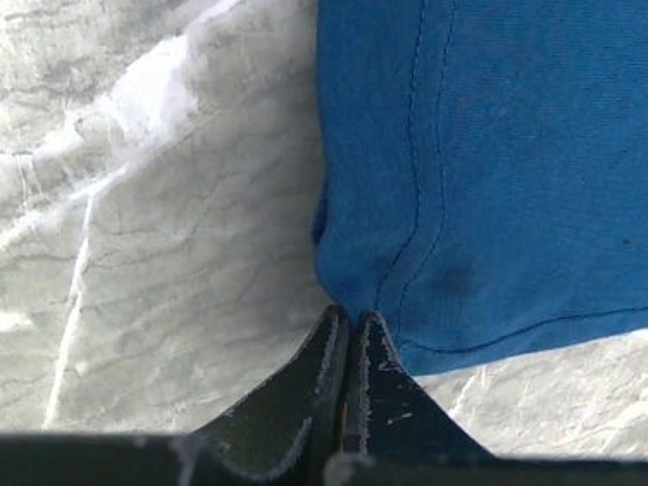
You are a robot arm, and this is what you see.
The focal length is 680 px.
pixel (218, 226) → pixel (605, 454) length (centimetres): 16.8
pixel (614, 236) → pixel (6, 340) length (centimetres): 13.8
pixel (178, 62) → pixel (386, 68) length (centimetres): 3.8
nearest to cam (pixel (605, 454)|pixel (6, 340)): pixel (6, 340)
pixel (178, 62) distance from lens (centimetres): 11.6
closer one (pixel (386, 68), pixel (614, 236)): pixel (386, 68)
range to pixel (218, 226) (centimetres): 13.5
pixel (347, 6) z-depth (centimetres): 11.7
